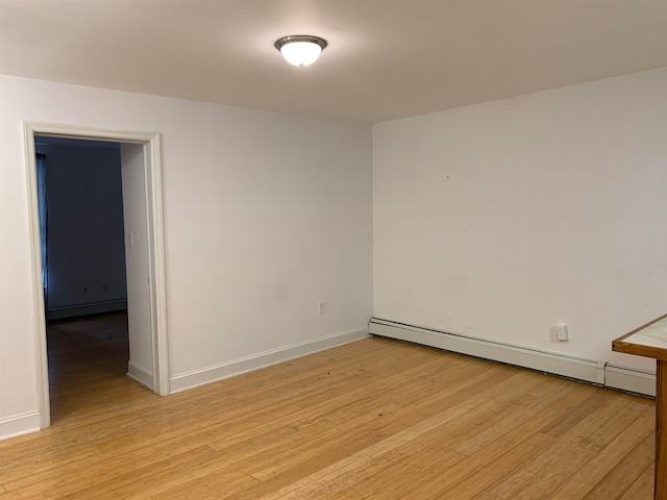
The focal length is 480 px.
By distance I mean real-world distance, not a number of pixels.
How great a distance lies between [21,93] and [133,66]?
79cm

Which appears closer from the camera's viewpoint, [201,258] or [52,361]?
[201,258]

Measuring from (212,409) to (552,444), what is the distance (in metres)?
2.27

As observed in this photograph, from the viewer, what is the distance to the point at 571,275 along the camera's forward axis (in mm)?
3820

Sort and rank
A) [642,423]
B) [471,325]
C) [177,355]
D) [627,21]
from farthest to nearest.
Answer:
[471,325], [177,355], [642,423], [627,21]

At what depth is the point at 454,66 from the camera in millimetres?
3072

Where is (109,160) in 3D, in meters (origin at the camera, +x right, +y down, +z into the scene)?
(-3.40, -1.35, 7.26)

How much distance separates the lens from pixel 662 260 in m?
3.37

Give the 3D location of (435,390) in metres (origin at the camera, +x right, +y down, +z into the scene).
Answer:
(0.79, 1.10, 3.74)

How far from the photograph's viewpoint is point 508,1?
2.12 m

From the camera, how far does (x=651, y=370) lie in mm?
3430

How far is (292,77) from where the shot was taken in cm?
326

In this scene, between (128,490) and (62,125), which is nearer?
(128,490)

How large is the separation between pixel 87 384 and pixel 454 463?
3065mm

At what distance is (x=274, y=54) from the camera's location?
9.08 ft

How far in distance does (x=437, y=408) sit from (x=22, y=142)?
328 centimetres

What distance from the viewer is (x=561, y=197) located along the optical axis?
3.84m

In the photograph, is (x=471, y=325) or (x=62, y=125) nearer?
(x=62, y=125)

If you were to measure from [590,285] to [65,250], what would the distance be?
670cm

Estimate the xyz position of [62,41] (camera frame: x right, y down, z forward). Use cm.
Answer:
(-141, -109, 248)

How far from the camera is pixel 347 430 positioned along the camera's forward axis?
3.08 metres

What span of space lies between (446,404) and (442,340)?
4.22 ft

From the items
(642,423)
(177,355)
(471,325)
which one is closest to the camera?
(642,423)
